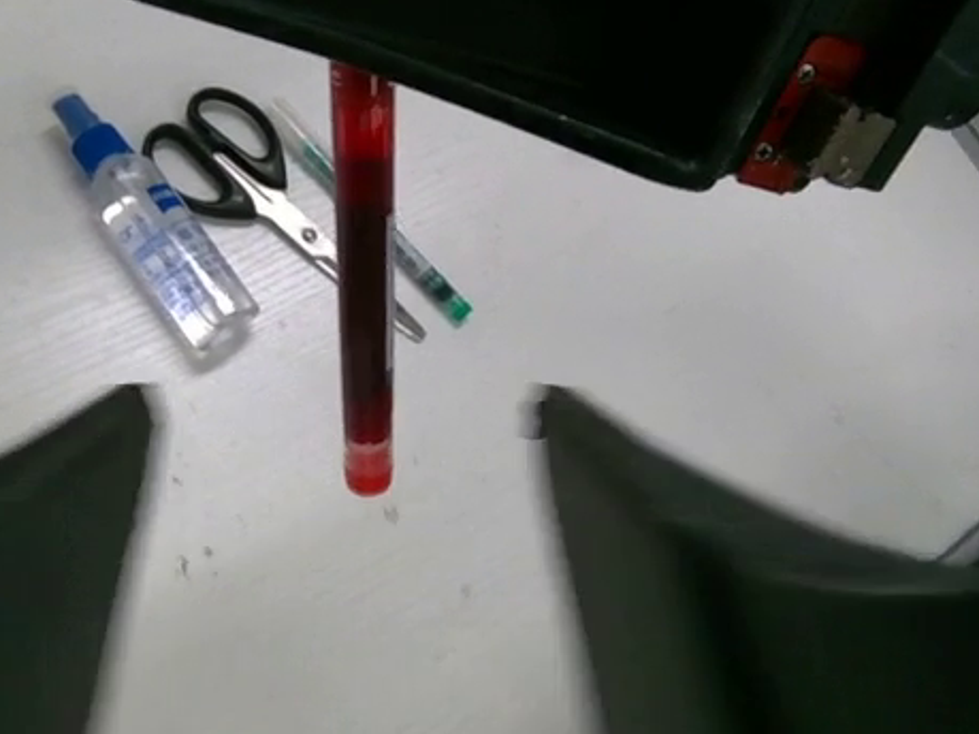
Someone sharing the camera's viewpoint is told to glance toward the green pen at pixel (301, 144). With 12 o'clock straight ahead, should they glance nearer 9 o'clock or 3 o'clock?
9 o'clock
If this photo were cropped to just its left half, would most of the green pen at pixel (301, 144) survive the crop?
yes
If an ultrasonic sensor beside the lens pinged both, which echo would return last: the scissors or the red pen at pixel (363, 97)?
the scissors
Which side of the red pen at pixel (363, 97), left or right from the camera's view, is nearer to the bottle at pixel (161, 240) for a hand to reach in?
left
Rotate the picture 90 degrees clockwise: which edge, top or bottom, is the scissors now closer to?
top
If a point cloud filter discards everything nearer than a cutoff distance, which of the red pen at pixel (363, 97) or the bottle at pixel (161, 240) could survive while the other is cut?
the bottle
